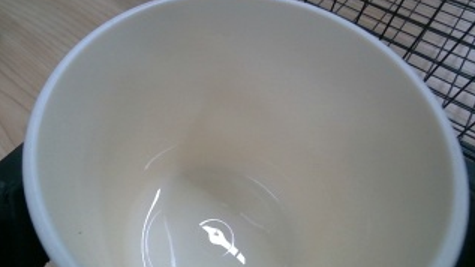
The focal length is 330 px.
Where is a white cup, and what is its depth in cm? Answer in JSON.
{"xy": [244, 153], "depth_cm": 12.2}
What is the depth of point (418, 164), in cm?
7.0
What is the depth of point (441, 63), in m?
0.18
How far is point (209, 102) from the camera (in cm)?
10.7
